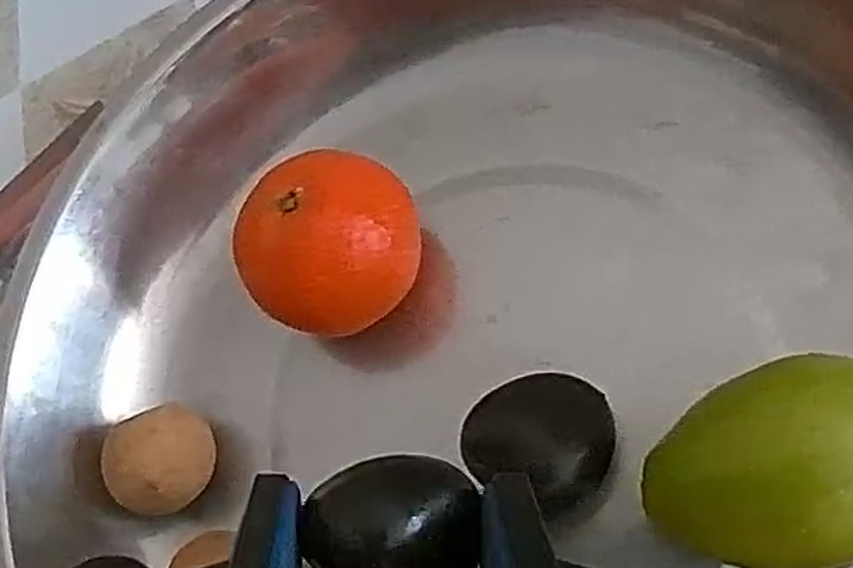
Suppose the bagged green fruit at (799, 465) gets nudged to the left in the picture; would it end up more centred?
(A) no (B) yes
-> (B)
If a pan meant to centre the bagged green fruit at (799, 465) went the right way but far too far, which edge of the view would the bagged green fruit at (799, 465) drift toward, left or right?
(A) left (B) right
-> (A)
